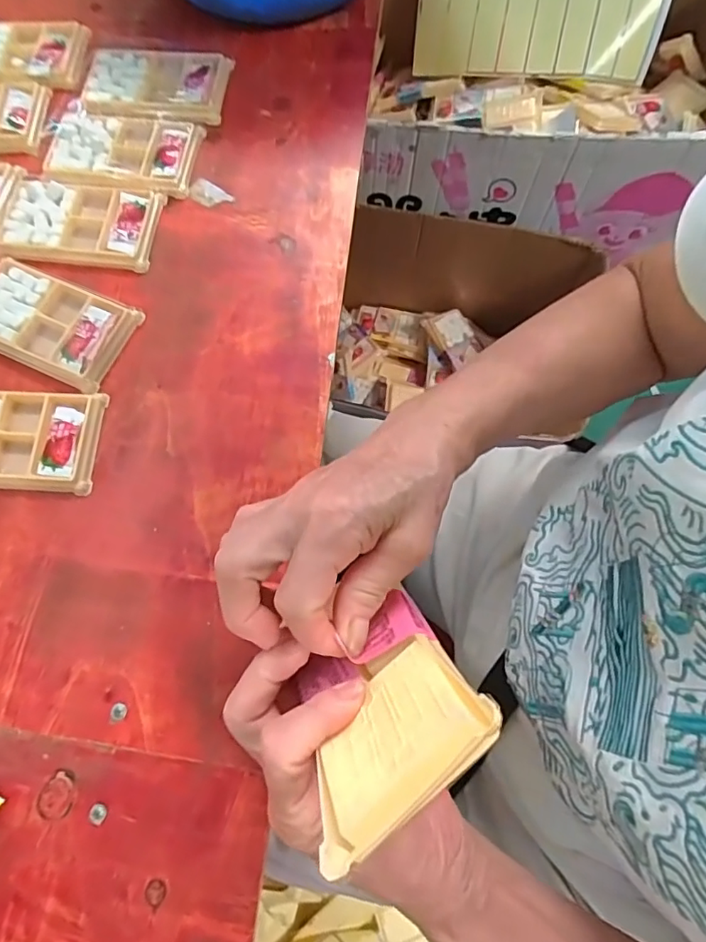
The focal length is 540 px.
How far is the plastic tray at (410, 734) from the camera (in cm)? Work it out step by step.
Edges: (318, 856), (499, 708)
Actual size ~ 9.3 cm
Apparent size = sqrt((499 - 318)**2 + (856 - 708)**2) = 234 px
Depth = focal length * actual size / apparent size = 540 * 9.3 / 234 = 21.5 cm
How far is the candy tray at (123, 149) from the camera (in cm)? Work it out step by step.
Edges: (52, 135), (194, 162)
Actual size ~ 12.9 cm
Apparent size = sqrt((194 - 52)**2 + (162 - 135)**2) = 145 px
Depth = focal length * actual size / apparent size = 540 * 12.9 / 145 = 48.0 cm
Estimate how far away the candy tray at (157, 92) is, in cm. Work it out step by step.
Edges: (86, 75), (226, 91)
Actual size ~ 13.1 cm
Apparent size = sqrt((226 - 86)**2 + (91 - 75)**2) = 141 px
Depth = focal length * actual size / apparent size = 540 * 13.1 / 141 = 50.2 cm
